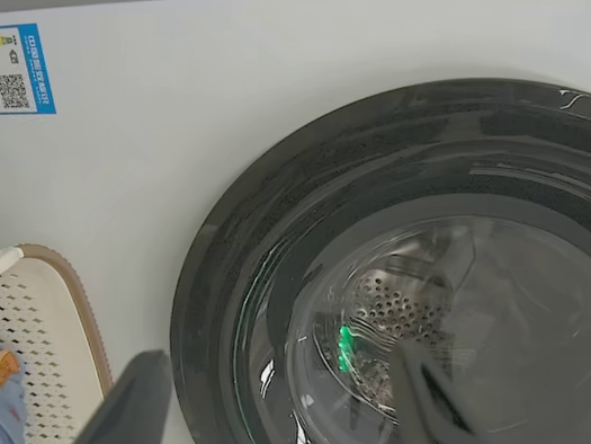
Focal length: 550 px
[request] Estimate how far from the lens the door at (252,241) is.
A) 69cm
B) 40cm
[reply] B) 40cm
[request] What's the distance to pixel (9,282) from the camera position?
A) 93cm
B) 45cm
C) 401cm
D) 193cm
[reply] B) 45cm
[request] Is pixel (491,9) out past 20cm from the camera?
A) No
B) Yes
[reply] B) Yes
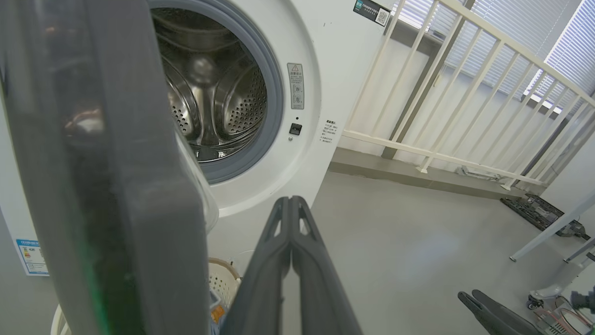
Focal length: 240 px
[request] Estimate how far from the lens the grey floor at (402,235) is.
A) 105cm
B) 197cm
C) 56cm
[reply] A) 105cm
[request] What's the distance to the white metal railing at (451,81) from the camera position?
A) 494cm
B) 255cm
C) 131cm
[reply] C) 131cm
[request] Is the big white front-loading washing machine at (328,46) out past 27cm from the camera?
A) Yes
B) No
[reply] A) Yes
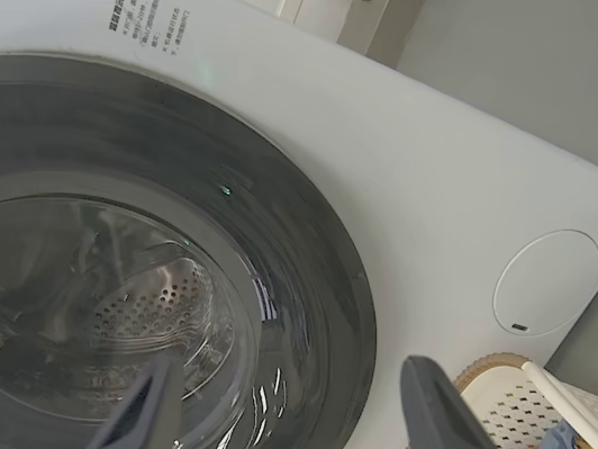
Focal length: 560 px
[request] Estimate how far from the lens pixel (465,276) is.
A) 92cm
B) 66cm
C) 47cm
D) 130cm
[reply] C) 47cm
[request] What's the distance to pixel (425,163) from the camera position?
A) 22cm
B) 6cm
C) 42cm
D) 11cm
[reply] C) 42cm
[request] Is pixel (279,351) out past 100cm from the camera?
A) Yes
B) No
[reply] B) No
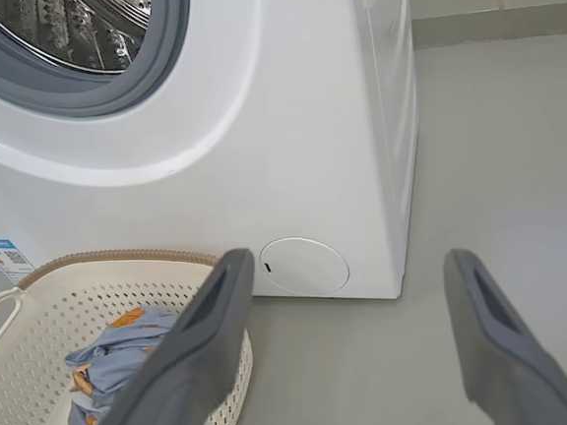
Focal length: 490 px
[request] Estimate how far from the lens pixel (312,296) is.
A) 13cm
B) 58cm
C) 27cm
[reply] B) 58cm
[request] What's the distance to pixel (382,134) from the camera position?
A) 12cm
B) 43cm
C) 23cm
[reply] B) 43cm
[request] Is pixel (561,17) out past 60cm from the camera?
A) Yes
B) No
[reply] A) Yes
